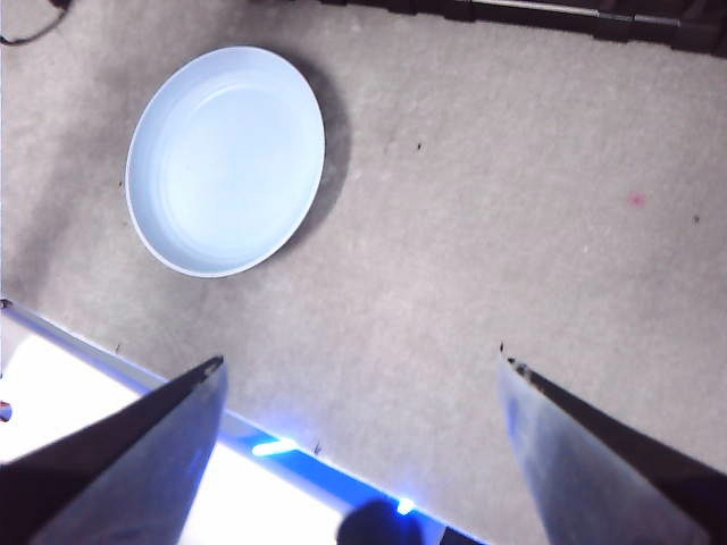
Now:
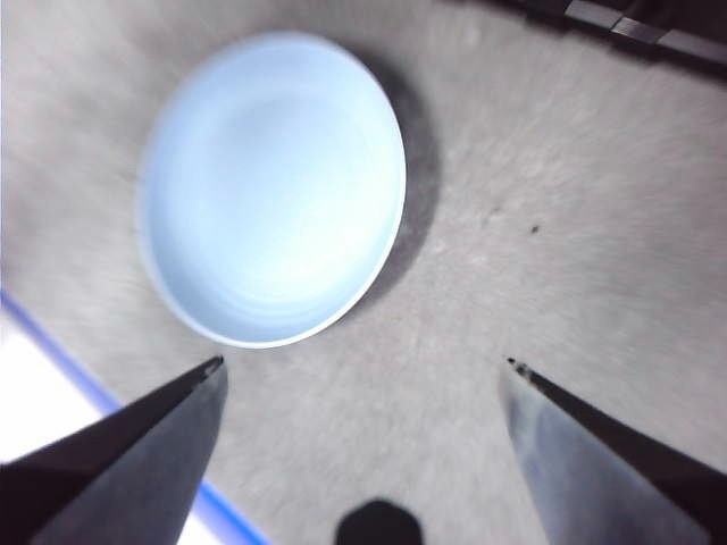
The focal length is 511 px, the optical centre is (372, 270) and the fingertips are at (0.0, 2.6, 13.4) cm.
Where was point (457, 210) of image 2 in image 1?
[365, 146]
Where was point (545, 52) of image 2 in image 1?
[405, 28]
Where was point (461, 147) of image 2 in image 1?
[361, 103]
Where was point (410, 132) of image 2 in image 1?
[323, 100]
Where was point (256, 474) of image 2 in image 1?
[249, 378]
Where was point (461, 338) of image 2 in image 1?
[383, 234]
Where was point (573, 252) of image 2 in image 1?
[445, 154]
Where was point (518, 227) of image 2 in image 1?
[408, 147]
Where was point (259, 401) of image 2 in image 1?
[244, 323]
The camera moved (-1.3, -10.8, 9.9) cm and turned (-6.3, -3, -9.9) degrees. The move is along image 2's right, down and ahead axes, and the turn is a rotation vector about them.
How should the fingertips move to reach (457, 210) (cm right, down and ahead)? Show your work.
Same point in image 1: (365, 146)
Lens distortion: small
Without the rotation = (365, 146) rotated by (6.3, 3, 9.9) degrees = (419, 88)
Shift in y = 88 - 210 = -122 px
Pixels from centre = 88 - 270 = -182 px
Depth = (focal length * move down - pixels from centre * move ahead) / shift = (511 * (-10.8) - (-182) * 9.9) / (-122) = (-5518.8 - (-1801.8)) / (-122) = -3717 / (-122) = 30.5 cm
Right of the camera = (x - centre x) * depth / focal length = (457 - 372) * 30.5 / 511 = 5.1 cm
Down from the camera = (y - centre y) * depth / focal length = (210 - 270) * 30.5 / 511 = -3.6 cm
Offset = (right, down, depth) - fingertips = (5.1, -3.6, 30.5) - (0.0, 2.6, 13.4) = (5.1, -6.2, 17.1) cm
Would the fingertips close on that exact spot? no
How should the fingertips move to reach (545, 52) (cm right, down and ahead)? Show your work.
Same point in image 1: (405, 28)
Lens distortion: small
Without the rotation = (405, 28) rotated by (6.3, 3, 9.9) degrees = (484, -34)
Shift in y = -34 - 52 = -86 px
Pixels from centre = -34 - 270 = -304 px
Depth = (focal length * move down - pixels from centre * move ahead) / shift = (511 * (-10.8) - (-304) * 9.9) / (-86) = (-5518.8 - (-3009.6)) / (-86) = -2509.2 / (-86) = 29.2 cm
Right of the camera = (x - centre x) * depth / focal length = (545 - 372) * 29.2 / 511 = 9.9 cm
Down from the camera = (y - centre y) * depth / focal length = (52 - 270) * 29.2 / 511 = -12.5 cm
Offset = (right, down, depth) - fingertips = (9.9, -12.5, 29.2) - (0.0, 2.6, 13.4) = (9.9, -15.1, 15.8) cm
Would the fingertips close on that exact spot? no
